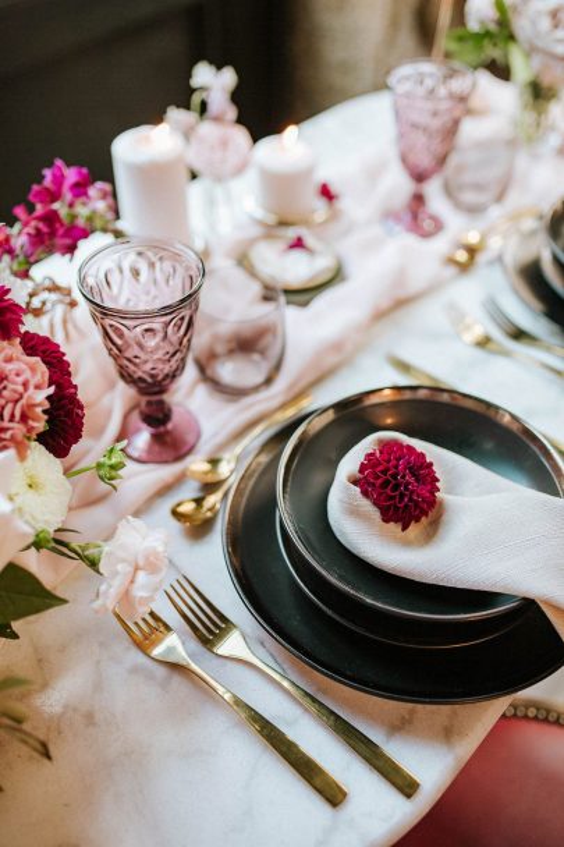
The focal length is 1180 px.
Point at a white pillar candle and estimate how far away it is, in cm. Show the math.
Location: (151, 181)
Edge pixels: (142, 127), (160, 237)
Span in pixels = √((160 - 142)² + (237 - 127)²) = 111 px
Real span ≈ 10.1 cm
Distance from the camera = focal length × real span / span in pixels = 1180 × 10.1 / 111 = 107.4 cm
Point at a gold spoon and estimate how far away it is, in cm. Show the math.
Location: (231, 459)
Edge pixels: (190, 478), (309, 394)
Span in pixels = √((309 - 190)² + (478 - 394)²) = 146 px
Real span ≈ 11.2 cm
Distance from the camera = focal length × real span / span in pixels = 1180 × 11.2 / 146 = 90.5 cm
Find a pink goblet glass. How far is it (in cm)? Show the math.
Location: (148, 333)
Edge pixels: (134, 238), (165, 461)
Span in pixels = √((165 - 134)² + (461 - 238)²) = 225 px
Real span ≈ 17.2 cm
Distance from the camera = focal length × real span / span in pixels = 1180 × 17.2 / 225 = 90.2 cm
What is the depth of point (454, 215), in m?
1.207
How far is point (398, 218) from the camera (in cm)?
119.8
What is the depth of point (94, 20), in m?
1.501
